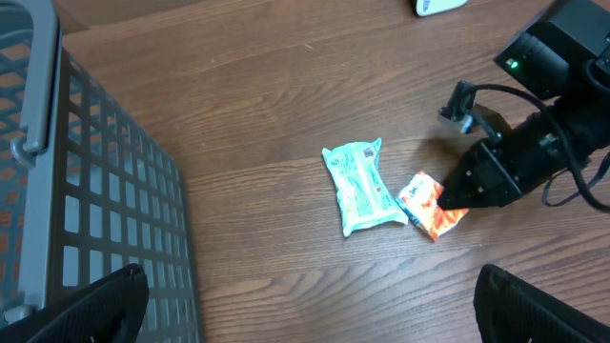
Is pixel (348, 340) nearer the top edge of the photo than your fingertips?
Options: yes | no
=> no
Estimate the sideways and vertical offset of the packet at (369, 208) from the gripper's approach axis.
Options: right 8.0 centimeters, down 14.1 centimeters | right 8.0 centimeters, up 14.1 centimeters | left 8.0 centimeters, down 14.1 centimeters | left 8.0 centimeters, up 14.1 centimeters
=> right 8.0 centimeters, down 14.1 centimeters
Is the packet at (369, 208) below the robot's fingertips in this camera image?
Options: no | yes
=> no
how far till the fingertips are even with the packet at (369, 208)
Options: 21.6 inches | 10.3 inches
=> 10.3 inches
